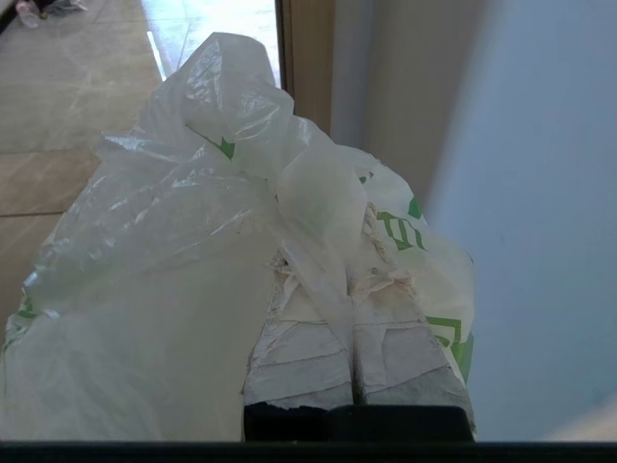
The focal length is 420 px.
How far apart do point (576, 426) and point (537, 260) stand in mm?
105

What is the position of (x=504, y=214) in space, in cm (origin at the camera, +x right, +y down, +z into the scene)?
(14.9, -1.3, 32.0)

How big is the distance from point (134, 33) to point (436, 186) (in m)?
1.601

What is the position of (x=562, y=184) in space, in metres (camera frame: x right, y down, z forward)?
(0.152, -0.028, 0.253)

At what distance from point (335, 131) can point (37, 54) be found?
1.342m

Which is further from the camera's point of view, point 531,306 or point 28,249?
point 28,249

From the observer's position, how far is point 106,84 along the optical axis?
4.536 ft

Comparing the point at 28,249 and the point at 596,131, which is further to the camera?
the point at 28,249

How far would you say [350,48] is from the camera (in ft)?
2.433

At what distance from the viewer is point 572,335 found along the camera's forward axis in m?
0.252

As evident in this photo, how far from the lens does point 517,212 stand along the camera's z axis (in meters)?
0.302

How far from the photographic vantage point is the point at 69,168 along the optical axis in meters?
1.112

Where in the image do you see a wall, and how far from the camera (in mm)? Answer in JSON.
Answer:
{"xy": [578, 193], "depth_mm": 240}

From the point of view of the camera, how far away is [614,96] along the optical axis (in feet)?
0.686

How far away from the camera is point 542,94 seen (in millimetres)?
264

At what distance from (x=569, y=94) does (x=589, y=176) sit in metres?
0.049

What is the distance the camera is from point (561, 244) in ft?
0.842

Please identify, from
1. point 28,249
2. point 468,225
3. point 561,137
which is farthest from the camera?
point 28,249
